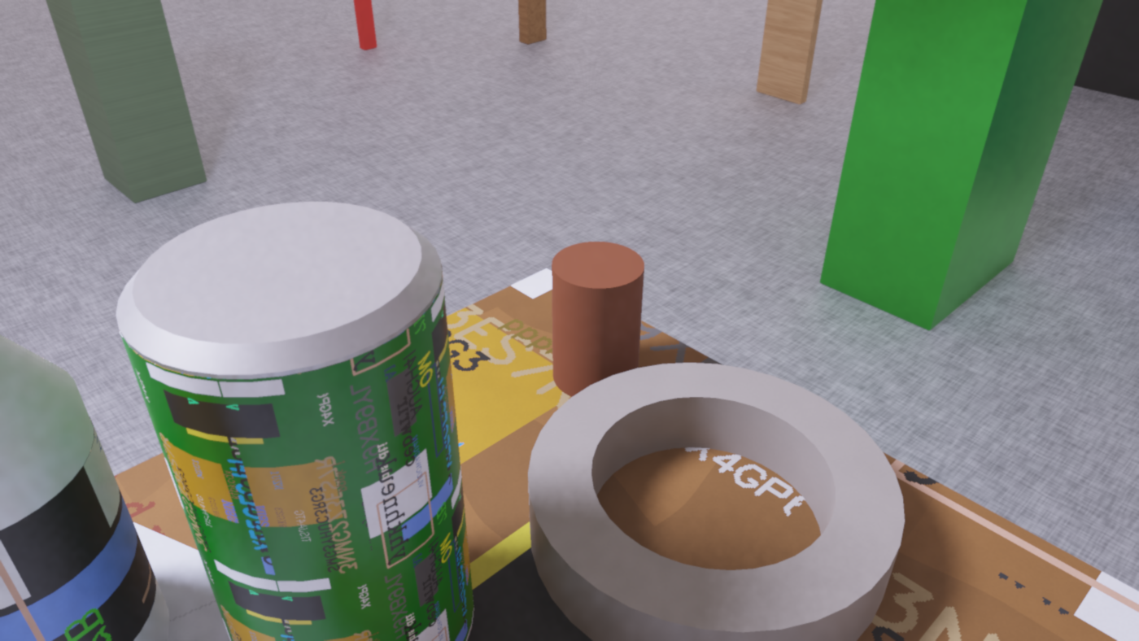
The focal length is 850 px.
Prompt: Please tell me the depth of the cylinder located at <595, 313> as seen from the camera. No need to be exact. Reply in plain English.
Response: Judging by eye, the cylinder located at <595, 313> is 311 mm from the camera.

Prompt: Based on this photo, what's the distance between the cylinder located at <595, 313> and the can located at <309, 420>? No need to be exact. Reply in plain English.
Response: The distance of the cylinder located at <595, 313> from the can located at <309, 420> is about 162 mm.

Prompt: am i right that the can located at <309, 420> is further from camera than the surface at <44, 51>
Response: no

Prompt: Quick one: depth of the surface at <291, 285>? No need to be exact. Reply in plain English.
Response: From the viewpoint of this photo, the surface at <291, 285> is 171 mm away.

Prompt: Determine whether the surface at <90, 215> is positioned at a distance of less than 3100 mm from the camera.
Response: yes

Prompt: In terms of distance to the camera, which is greater: the surface at <1096, 458> or the surface at <1130, 343>? Reply in plain English.
Response: Between the surface at <1096, 458> and the surface at <1130, 343>, the more distant from the lens is the surface at <1130, 343>.

Prompt: The surface at <68, 590> is less than 100 mm from camera, true?
Response: no

